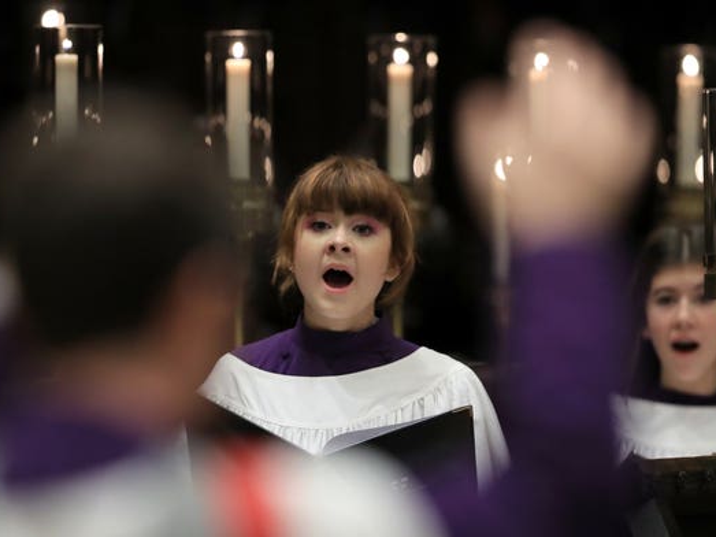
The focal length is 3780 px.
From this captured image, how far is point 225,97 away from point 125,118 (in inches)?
181

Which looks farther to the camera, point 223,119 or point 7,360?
point 223,119

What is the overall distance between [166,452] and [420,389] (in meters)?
4.02

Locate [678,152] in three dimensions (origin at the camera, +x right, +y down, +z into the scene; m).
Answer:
(0.82, -0.30, 9.70)

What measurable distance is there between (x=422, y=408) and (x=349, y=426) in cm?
16

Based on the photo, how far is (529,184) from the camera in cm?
428

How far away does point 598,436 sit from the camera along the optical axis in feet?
13.9

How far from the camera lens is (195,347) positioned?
350cm

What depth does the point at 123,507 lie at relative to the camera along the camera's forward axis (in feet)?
10.5

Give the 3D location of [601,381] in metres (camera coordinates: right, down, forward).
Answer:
(0.27, 0.13, 4.23)

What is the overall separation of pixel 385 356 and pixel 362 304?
127 millimetres

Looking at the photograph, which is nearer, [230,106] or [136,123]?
[136,123]

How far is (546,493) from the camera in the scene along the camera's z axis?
4250 mm

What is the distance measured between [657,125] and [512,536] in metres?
7.26

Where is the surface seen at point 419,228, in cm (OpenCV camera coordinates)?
(14, -9, 848)

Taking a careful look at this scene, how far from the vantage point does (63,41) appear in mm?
7668

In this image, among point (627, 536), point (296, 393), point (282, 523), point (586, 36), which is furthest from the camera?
point (586, 36)

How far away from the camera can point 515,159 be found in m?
5.45

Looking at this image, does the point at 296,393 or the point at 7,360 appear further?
the point at 296,393

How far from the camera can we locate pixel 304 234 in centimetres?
736

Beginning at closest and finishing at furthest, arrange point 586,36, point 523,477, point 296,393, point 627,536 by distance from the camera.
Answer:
1. point 523,477
2. point 627,536
3. point 296,393
4. point 586,36

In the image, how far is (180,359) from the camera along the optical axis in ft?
11.4

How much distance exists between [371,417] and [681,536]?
1245mm
